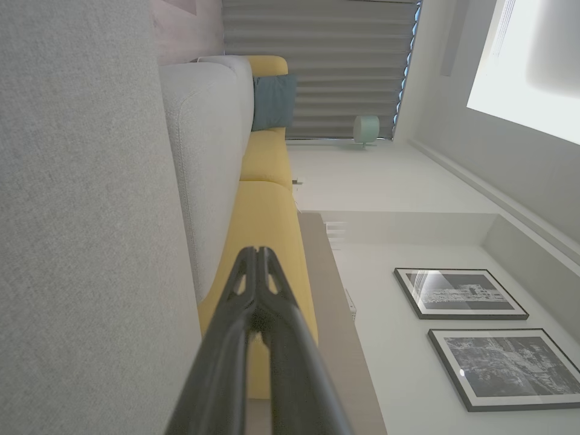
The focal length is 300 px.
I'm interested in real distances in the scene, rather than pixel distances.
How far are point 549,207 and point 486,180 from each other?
640 mm

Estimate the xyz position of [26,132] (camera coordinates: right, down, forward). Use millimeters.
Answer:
(-139, -46, 140)

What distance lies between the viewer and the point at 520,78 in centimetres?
236.4

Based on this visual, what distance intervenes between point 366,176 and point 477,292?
4.312 feet

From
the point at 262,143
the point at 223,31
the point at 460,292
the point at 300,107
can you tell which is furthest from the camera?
the point at 300,107

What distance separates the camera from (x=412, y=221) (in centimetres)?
232.1

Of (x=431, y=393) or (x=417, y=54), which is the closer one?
(x=431, y=393)

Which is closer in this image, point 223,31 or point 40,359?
point 40,359

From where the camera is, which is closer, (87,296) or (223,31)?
(87,296)

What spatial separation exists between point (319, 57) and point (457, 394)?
334.4cm

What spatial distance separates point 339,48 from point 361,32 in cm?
26.5

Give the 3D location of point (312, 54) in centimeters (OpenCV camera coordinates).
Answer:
(24.5, -182.6, 340.2)

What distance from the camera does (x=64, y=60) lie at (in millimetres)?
170

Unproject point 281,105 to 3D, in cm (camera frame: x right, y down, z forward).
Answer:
(-8.2, -103.4, 277.7)

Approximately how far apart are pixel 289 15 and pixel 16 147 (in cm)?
372.6

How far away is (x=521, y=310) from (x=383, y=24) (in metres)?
3.009

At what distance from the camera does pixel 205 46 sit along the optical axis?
2324 millimetres

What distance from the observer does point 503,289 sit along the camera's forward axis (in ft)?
6.552

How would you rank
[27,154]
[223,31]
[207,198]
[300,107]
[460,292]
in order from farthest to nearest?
[300,107]
[223,31]
[460,292]
[207,198]
[27,154]

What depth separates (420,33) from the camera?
332.6 centimetres

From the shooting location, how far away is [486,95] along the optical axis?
2.700m

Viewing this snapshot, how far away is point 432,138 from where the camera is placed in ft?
11.555

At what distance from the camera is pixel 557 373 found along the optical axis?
1466mm
